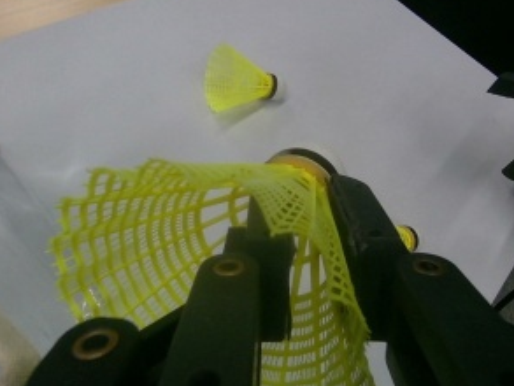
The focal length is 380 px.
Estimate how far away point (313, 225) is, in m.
0.092
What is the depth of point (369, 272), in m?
0.078
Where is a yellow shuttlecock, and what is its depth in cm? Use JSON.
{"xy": [237, 83], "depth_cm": 38.5}
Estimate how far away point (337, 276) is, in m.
0.080
